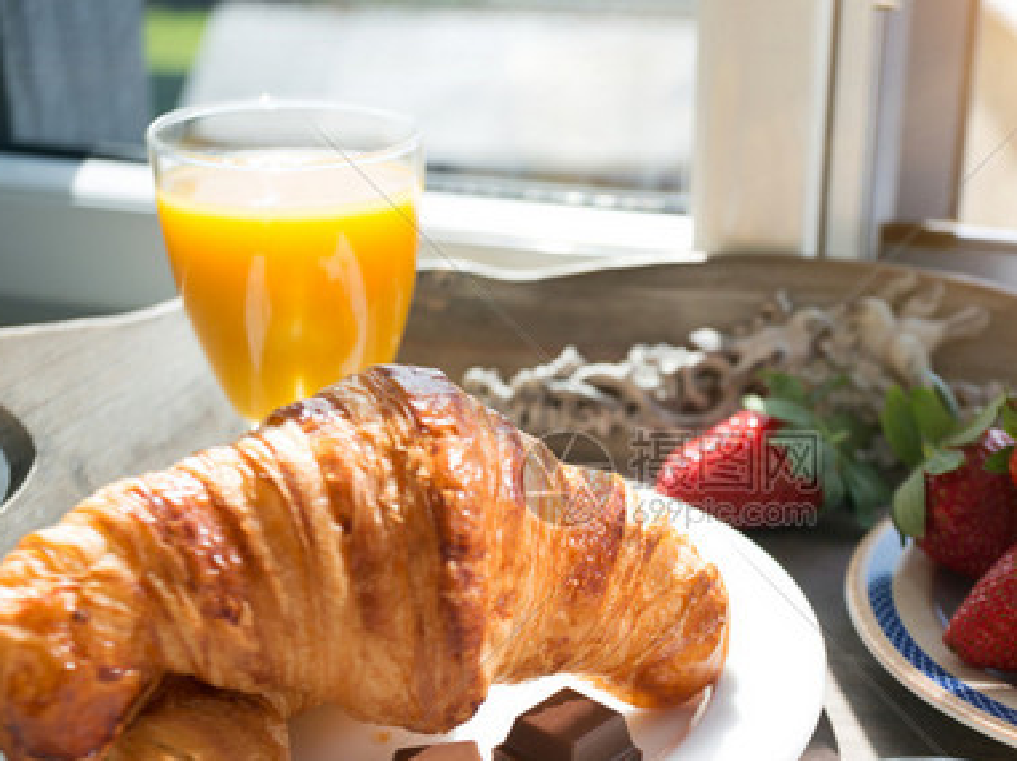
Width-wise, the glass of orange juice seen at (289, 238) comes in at 7.3 centimetres.
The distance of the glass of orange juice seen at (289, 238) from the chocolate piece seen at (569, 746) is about 16.5 centimetres.
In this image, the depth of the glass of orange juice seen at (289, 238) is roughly 51.2 centimetres.
